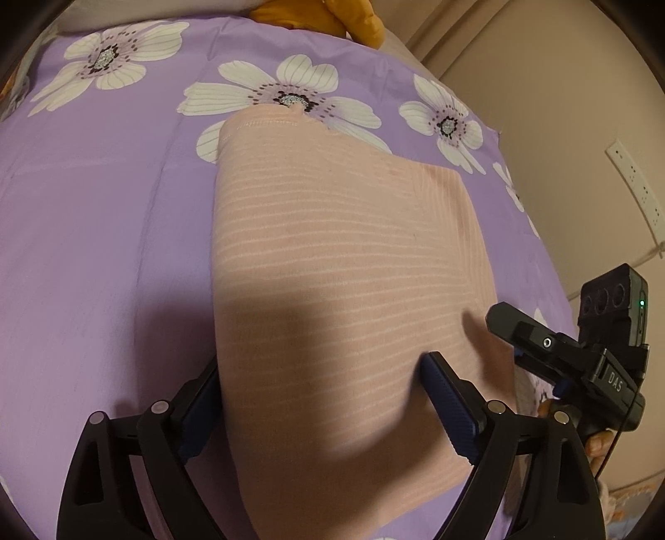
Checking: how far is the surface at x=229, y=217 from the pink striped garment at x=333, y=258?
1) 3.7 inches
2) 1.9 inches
2
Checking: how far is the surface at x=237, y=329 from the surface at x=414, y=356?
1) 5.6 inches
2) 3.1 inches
2
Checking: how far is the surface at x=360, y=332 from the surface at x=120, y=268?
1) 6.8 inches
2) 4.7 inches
2
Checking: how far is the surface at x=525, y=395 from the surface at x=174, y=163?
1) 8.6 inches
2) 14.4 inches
2
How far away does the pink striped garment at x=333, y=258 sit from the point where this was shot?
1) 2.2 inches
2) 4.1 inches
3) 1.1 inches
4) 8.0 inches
2
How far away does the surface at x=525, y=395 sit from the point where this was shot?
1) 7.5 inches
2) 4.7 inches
1
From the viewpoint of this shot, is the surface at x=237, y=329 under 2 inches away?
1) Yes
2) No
2
